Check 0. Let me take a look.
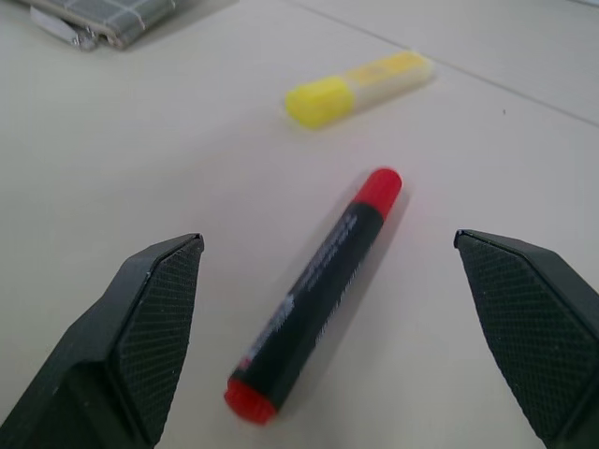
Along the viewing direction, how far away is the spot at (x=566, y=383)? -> 2.4 in.
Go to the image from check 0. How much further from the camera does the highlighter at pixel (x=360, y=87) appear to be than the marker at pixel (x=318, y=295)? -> 3.8 in.
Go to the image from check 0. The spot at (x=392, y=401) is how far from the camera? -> 4.7 in.
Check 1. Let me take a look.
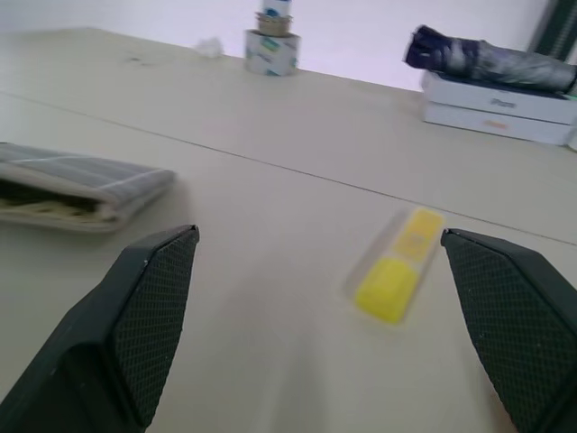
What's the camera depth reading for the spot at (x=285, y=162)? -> 13.1 in.
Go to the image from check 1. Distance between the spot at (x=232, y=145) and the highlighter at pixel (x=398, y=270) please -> 8.4 in.
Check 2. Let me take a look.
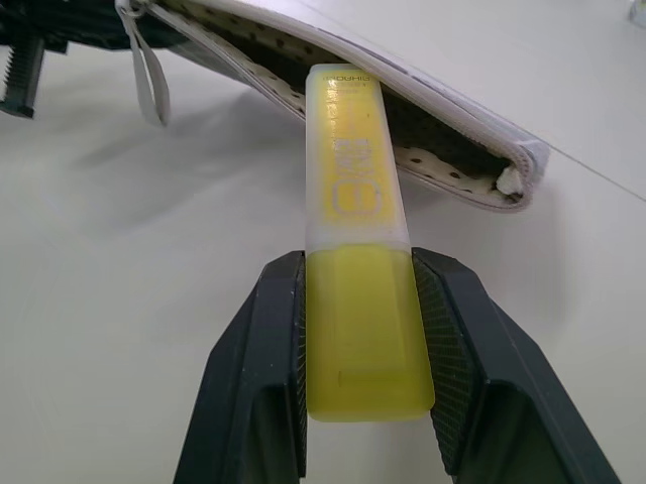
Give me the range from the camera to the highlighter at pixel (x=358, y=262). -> 3.5 in.
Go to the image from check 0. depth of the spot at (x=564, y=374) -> 2.4 in.
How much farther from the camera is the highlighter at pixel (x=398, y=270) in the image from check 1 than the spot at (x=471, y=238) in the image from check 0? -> 4.3 in.
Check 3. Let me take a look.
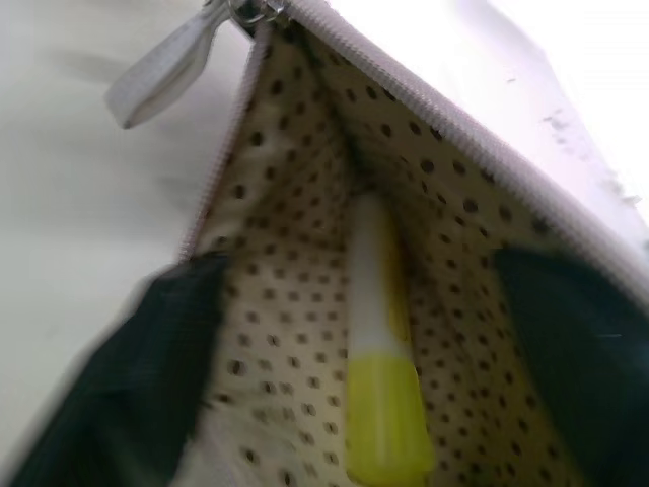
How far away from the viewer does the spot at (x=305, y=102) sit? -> 4.2 in.
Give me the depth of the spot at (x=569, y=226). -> 2.8 in.
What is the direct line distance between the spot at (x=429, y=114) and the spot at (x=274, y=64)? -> 1.6 in.
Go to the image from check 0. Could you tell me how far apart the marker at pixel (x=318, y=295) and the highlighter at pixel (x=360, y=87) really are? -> 5.8 in.
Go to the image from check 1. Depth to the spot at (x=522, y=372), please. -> 2.7 in.
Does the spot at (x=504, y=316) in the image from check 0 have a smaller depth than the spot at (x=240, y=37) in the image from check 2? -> Yes.
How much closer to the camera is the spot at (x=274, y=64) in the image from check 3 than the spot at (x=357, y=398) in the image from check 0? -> 1.1 in.
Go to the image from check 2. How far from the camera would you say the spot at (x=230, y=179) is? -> 8.1 in.
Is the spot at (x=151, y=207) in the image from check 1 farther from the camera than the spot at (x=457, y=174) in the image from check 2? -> Yes.
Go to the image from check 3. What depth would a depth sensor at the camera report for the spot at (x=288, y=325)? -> 5.1 in.
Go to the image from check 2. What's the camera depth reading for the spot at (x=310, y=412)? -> 2.9 in.
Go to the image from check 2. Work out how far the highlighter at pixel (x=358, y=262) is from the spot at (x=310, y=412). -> 1.3 in.
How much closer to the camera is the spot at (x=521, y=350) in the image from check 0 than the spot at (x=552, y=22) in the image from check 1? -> 22.8 in.
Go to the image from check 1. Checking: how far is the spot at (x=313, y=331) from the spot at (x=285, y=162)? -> 7.7 in.
